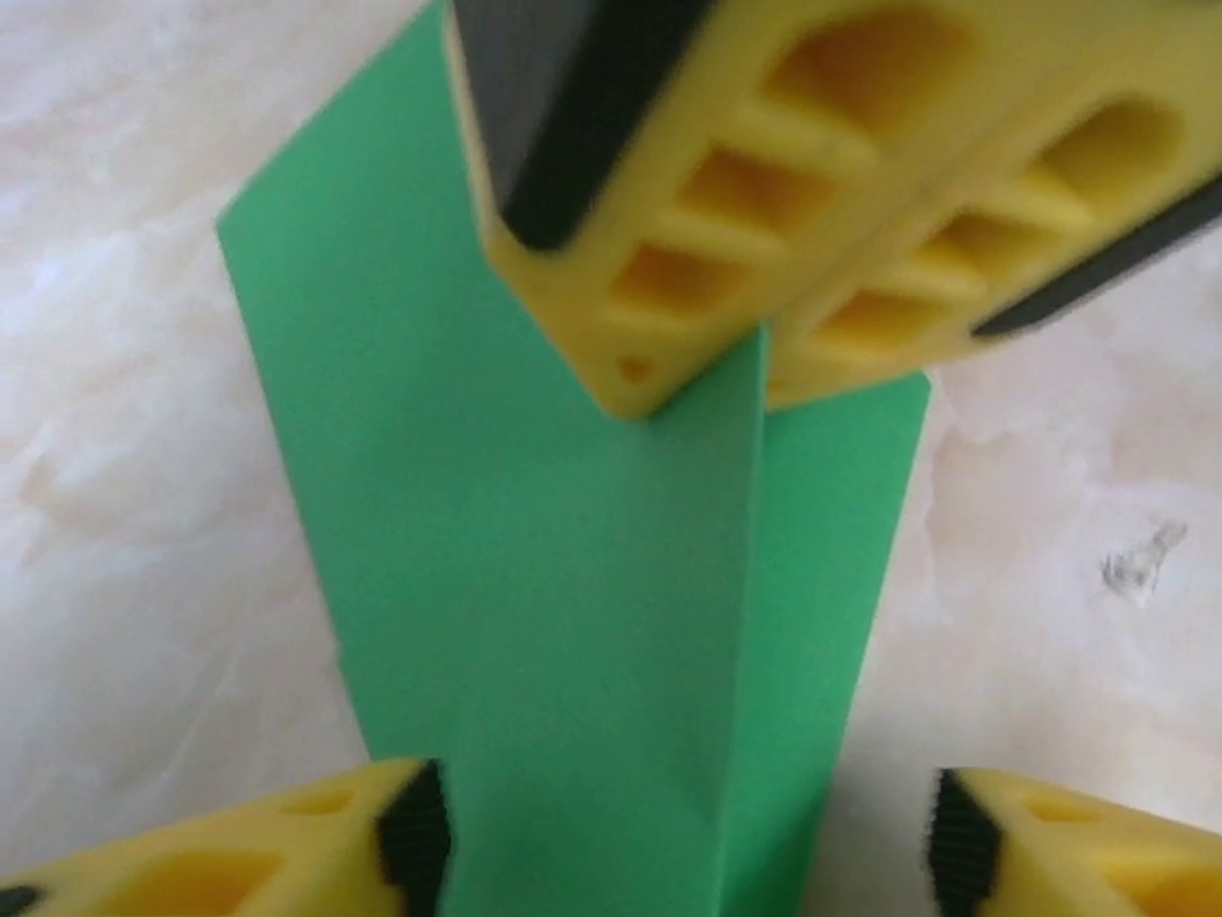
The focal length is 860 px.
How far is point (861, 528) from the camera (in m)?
0.119
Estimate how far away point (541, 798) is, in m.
0.097
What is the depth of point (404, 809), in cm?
8.3
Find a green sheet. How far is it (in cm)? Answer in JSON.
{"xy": [550, 661], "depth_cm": 9.9}
